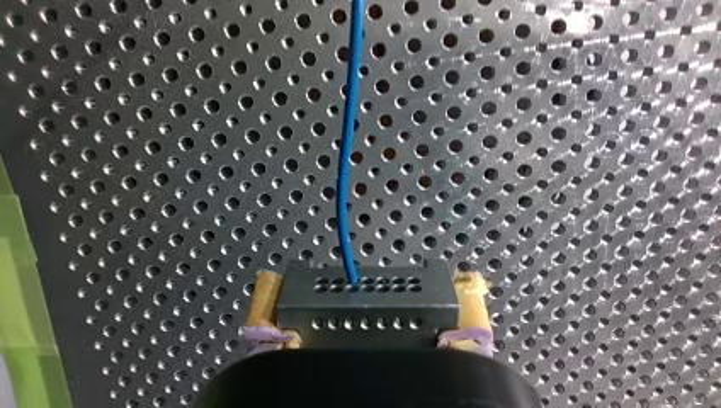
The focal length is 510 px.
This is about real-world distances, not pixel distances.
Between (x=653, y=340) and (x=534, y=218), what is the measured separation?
0.387 ft

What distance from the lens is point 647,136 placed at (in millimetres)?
292

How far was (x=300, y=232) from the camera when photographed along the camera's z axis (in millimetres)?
317

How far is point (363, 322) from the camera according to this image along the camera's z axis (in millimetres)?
106

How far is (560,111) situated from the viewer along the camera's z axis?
288mm

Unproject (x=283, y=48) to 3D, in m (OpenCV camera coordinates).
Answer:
(-0.044, -0.093, 0.281)

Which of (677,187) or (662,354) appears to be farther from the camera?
(662,354)

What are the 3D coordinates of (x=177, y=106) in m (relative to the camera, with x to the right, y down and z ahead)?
(-0.107, -0.065, 0.297)

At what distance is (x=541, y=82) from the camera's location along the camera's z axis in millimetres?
286

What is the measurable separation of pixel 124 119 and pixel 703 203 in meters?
0.341

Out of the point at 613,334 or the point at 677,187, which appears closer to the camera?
the point at 677,187

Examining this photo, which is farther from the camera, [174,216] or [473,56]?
[174,216]

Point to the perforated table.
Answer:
(551, 170)

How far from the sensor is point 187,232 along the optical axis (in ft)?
1.039

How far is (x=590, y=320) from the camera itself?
328 millimetres

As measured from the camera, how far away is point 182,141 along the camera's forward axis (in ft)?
0.995

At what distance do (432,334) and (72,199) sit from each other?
0.925ft

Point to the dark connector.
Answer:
[366,289]

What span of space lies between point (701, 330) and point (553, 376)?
9.7 cm
